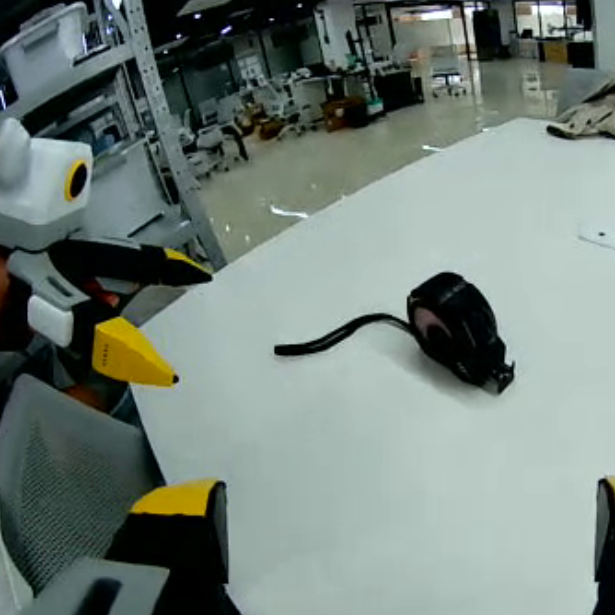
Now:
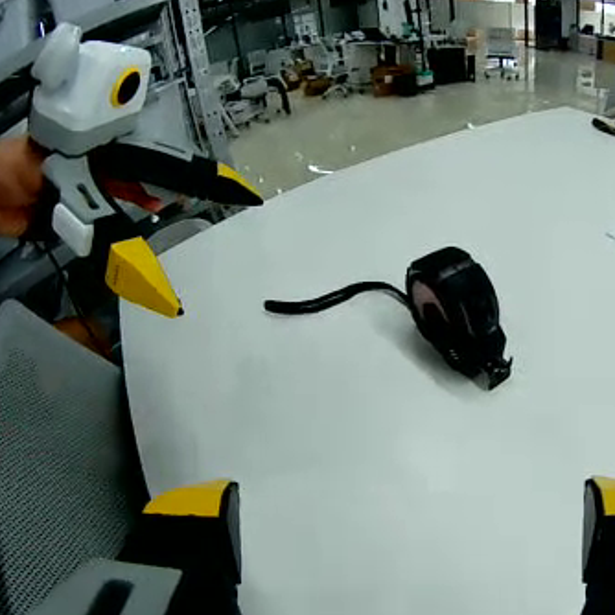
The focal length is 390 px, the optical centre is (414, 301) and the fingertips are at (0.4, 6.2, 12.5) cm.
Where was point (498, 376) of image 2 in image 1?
[505, 380]
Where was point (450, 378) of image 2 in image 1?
[461, 390]
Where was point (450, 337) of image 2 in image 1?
[455, 353]
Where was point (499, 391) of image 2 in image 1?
[507, 394]
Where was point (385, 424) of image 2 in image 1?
[410, 441]
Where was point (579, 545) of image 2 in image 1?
[591, 543]
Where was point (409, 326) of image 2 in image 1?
[414, 349]
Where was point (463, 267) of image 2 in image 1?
[458, 289]
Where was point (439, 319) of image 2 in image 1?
[443, 338]
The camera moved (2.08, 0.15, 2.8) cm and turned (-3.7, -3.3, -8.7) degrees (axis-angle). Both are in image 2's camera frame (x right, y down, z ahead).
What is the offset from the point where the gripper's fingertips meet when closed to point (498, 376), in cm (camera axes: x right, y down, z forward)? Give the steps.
In image 1: (505, 380)
Lens distortion: small
With the camera's turn undone = (505, 380) rotated by (3.7, 3.3, 8.7) degrees = (516, 370)
Disparity in x = 516 - 498 = 18 px
Pixels from centre = 516 - 414 = 102 px
Depth = (focal length * move right - pixels from centre * move ahead) / disparity = (390 * 2.08 - 102 * 2.8) / 18 = (811.2 - 285.6) / 18 = 525.6 / 18 = 29.2 cm
Right of the camera ≈ 6.5 cm
Down from the camera ≈ 5.7 cm
From the fingertips = (right, down, depth) - fingertips = (6.5, 5.7, 29.2) - (0.4, 6.2, 12.5) = (6.1, -0.5, 16.7) cm
Between the fingers? no
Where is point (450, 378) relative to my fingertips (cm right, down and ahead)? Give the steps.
In image 1: (461, 390)
Lens distortion: small
With the camera's turn undone = (461, 390) rotated by (3.7, 3.3, 8.7) degrees = (471, 372)
Disparity in x = 471 - 450 = 21 px
Pixels from centre = 471 - 414 = 57 px
Depth = (focal length * move right - pixels from centre * move ahead) / disparity = (390 * 2.08 - 57 * 2.8) / 21 = (811.2 - 159.6) / 21 = 651.6 / 21 = 31.0 cm
Right of the camera = (x - centre x) * depth / focal length = (450 - 414) * 31.0 / 390 = 2.9 cm
Down from the camera = (y - centre y) * depth / focal length = (378 - 301) * 31.0 / 390 = 6.1 cm
From the fingertips = (right, down, depth) - fingertips = (2.9, 6.1, 31.0) - (0.4, 6.2, 12.5) = (2.5, -0.1, 18.5) cm
Between the fingers? no
